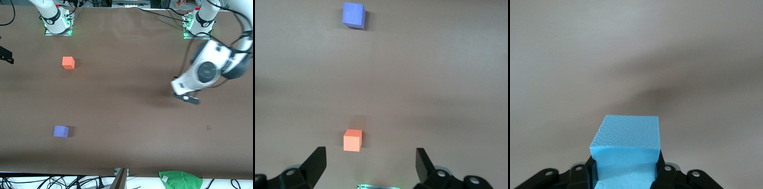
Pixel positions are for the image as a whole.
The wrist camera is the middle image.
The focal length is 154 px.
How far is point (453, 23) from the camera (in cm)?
53.1
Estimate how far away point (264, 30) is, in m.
0.543
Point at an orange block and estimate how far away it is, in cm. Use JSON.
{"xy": [352, 140], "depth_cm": 57.8}
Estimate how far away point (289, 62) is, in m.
0.569
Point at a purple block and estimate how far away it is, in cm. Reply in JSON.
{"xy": [353, 15], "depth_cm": 47.3}
